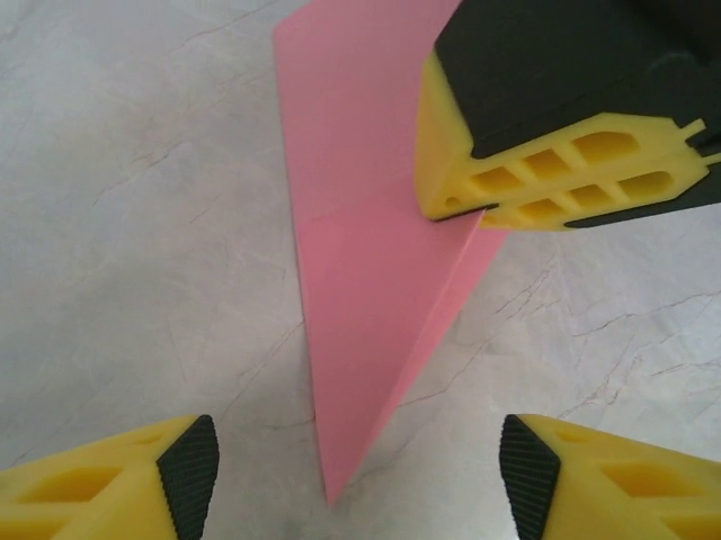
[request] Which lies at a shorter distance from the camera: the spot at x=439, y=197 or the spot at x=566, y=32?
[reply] The spot at x=566, y=32, I think.
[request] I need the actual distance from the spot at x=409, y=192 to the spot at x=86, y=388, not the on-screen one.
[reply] Around 114 millimeters, point to point.
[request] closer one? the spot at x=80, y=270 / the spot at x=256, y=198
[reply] Going with the spot at x=80, y=270.
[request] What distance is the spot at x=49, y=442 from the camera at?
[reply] Looks like 122 millimeters.
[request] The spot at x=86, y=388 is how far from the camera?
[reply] About 129 millimeters from the camera.
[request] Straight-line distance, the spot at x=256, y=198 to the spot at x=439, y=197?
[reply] They're about 80 millimeters apart.
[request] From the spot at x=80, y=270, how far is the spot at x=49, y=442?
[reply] Approximately 52 millimeters.
